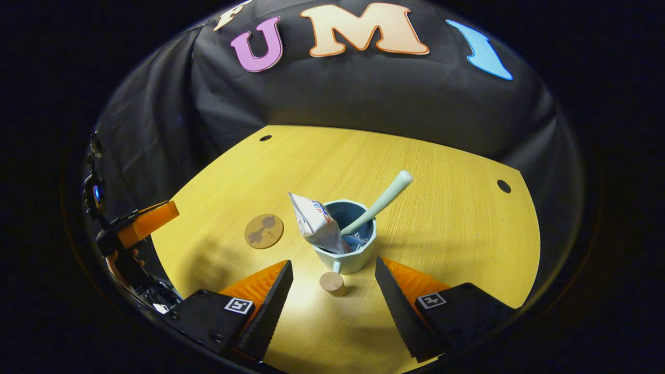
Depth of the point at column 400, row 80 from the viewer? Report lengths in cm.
About 36.9 cm

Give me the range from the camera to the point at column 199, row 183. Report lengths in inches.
About 17.3 in

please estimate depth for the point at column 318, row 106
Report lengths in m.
About 0.541 m

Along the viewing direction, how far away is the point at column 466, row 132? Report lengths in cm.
About 38.6 cm

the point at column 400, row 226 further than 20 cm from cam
Yes

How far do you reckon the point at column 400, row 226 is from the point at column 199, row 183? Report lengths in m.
About 0.613 m

